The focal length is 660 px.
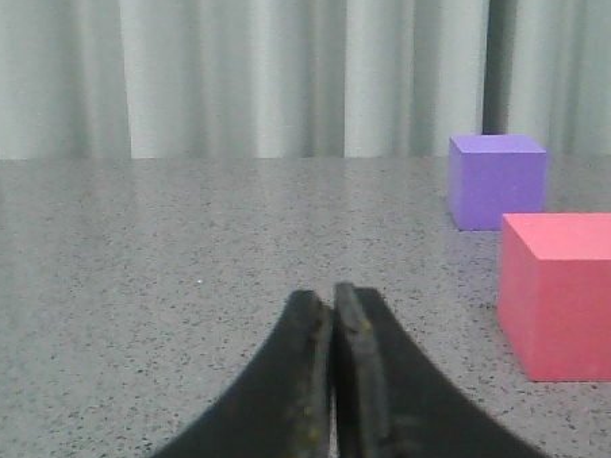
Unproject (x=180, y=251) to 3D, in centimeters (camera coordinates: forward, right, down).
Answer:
(46.7, -8.7, 1.6)

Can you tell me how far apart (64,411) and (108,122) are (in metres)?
0.503

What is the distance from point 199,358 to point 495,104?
19.73 inches

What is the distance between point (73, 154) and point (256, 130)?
0.211m

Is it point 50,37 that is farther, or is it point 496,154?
point 50,37

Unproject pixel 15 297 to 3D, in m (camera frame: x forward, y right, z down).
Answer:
(0.405, -0.171, 0.040)

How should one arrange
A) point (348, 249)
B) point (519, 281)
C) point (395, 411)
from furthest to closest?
point (348, 249)
point (519, 281)
point (395, 411)

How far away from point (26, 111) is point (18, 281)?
35.3cm

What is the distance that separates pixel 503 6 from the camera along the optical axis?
2.221 feet

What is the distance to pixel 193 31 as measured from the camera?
70.9 cm

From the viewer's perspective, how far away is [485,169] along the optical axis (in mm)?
475

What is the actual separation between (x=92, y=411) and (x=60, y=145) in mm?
511

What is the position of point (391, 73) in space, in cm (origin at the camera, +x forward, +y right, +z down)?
(70.4, 9.3, -16.8)

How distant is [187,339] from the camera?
353 millimetres

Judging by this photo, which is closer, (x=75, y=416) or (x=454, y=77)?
(x=75, y=416)

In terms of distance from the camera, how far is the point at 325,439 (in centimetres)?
8.5

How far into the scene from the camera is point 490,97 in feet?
2.345

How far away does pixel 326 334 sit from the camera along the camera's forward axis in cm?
10.9

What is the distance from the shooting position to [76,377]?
0.324 m

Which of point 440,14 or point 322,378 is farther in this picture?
point 440,14

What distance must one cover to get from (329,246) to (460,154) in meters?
0.119

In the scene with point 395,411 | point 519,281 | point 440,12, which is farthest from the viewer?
point 440,12

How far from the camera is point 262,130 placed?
0.717 m
